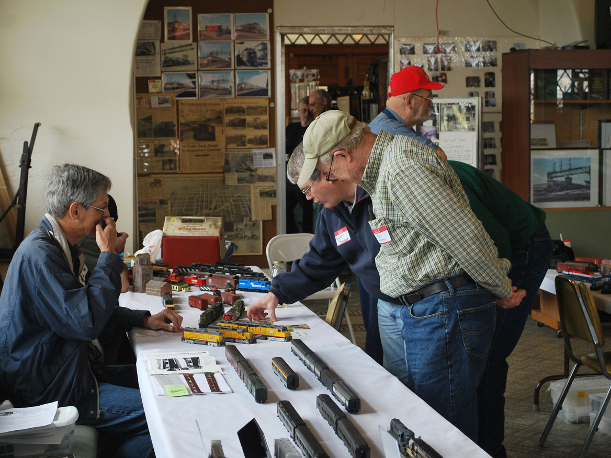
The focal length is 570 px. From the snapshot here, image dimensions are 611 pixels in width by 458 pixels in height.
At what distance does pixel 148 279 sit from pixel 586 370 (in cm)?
330

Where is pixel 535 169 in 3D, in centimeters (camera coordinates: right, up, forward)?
(244, 63, 601)

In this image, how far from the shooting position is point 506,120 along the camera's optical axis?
6.25 metres

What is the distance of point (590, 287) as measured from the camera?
3.31m

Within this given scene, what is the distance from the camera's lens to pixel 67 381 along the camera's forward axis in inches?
79.4

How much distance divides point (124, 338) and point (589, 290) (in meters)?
2.49

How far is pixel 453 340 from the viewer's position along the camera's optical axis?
5.88 ft

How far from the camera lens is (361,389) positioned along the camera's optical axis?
5.34 ft

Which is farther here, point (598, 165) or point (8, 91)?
point (598, 165)

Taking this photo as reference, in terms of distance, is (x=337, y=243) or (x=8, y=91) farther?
(x=8, y=91)

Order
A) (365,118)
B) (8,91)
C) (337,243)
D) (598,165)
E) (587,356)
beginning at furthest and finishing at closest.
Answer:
1. (365,118)
2. (598,165)
3. (8,91)
4. (587,356)
5. (337,243)

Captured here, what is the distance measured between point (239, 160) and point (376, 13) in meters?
2.39

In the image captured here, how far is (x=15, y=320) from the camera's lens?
2.00 m

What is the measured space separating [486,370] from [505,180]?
13.5 feet

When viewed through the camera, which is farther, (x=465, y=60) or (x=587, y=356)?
(x=465, y=60)

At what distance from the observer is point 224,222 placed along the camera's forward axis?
686 cm

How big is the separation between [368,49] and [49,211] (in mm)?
6976

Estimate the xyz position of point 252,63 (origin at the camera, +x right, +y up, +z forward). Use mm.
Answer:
(-628, 1965, 6704)

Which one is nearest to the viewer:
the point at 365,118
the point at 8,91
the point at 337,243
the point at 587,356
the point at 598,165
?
the point at 337,243

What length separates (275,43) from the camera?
6684 mm

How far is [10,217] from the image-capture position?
4807 millimetres

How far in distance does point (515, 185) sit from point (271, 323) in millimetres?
4515

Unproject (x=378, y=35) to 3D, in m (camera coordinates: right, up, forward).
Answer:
(0.93, 2.47, 7.22)
